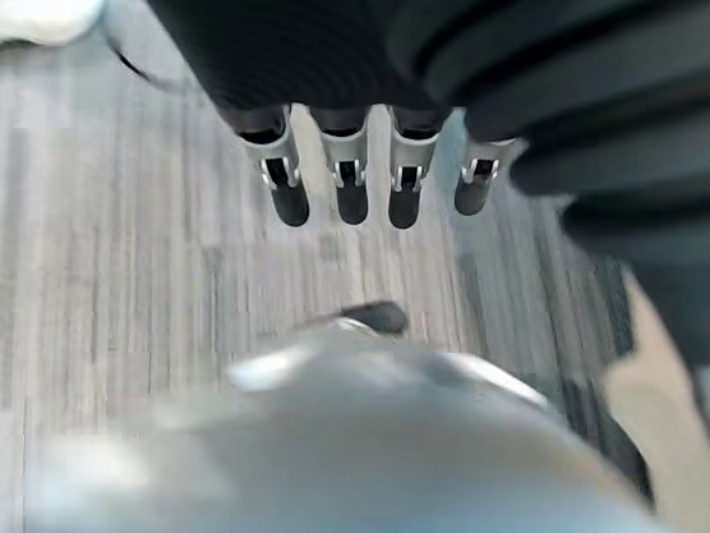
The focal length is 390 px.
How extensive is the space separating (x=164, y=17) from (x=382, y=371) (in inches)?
6.16

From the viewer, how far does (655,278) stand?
67mm

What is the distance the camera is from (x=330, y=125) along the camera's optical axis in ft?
0.41

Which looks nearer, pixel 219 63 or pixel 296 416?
pixel 219 63

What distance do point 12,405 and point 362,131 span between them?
0.56 m

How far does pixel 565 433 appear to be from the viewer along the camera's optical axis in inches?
7.00

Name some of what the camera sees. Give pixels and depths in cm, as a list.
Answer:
- white shoe (21, 3): 48.9 cm

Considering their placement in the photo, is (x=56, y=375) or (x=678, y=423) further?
(x=56, y=375)

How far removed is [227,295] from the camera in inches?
19.59

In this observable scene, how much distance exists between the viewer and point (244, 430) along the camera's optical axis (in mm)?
164

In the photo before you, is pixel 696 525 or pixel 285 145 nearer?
pixel 285 145

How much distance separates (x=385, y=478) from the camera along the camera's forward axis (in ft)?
0.43

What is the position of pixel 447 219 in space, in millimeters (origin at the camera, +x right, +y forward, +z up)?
(131, 538, 67)

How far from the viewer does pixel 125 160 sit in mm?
516

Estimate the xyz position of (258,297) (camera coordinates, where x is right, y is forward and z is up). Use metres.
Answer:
(-0.124, 0.500, -0.039)

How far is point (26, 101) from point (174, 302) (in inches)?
13.37

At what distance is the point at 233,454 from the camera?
0.496 ft

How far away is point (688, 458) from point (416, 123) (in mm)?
325
